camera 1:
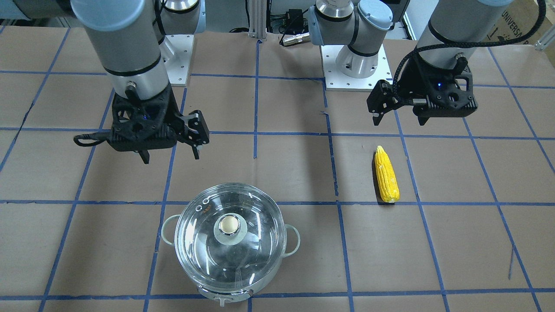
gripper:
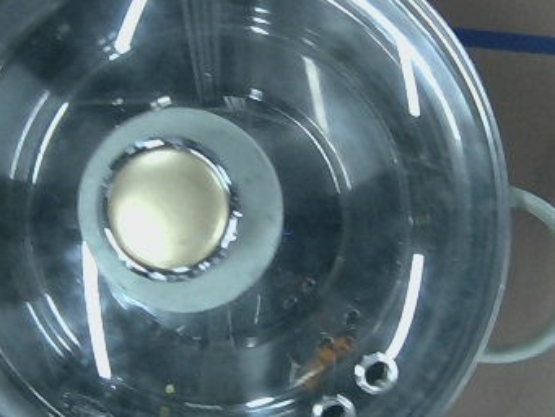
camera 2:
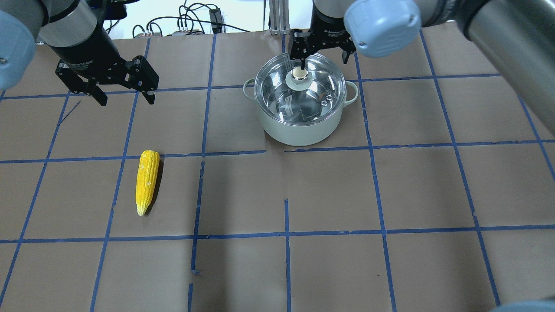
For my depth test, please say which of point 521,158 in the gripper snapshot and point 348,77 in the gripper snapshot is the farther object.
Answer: point 521,158 in the gripper snapshot
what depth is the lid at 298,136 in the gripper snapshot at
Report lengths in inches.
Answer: 13.7
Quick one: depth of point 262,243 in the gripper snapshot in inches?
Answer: 9.9
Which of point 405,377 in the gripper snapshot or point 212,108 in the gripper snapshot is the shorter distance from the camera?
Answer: point 405,377 in the gripper snapshot
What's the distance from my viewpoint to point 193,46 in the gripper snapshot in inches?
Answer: 13.6
